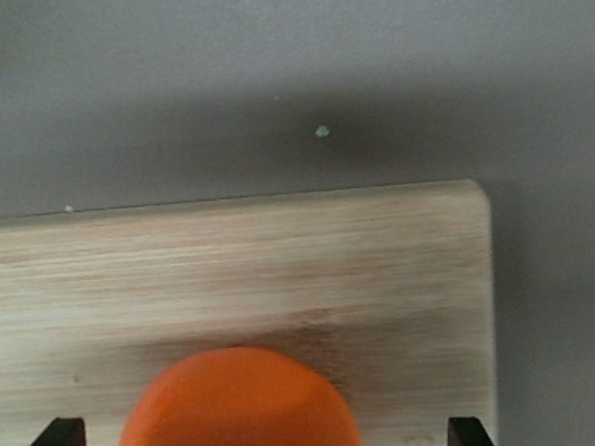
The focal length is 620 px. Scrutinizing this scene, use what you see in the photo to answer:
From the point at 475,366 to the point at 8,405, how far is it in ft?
0.52

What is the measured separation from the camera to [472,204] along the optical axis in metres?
0.18

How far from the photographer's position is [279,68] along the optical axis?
0.19 metres

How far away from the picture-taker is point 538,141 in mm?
190

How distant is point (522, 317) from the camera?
0.21 metres

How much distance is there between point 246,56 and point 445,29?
61 millimetres

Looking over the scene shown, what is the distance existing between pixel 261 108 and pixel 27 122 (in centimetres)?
7.6

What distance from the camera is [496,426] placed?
22.1cm

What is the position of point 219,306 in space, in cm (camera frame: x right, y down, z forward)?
(-2.5, 2.7, 19.8)

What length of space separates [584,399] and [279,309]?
115 mm

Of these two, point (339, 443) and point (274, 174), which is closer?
point (339, 443)

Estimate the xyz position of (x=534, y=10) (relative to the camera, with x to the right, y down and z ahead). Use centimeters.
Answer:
(7.0, -6.3, 17.8)

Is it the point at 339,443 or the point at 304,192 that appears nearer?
the point at 339,443

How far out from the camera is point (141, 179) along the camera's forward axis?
20.1 cm

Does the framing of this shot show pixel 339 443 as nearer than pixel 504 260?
Yes

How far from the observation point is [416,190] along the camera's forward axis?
0.19m

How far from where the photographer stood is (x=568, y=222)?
7.78 inches

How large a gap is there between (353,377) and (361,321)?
2.0 centimetres

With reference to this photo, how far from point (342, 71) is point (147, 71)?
0.06 m

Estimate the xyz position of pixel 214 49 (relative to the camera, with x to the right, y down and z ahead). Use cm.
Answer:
(-2.6, -5.3, 18.7)

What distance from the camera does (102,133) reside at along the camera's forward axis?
19.7 centimetres
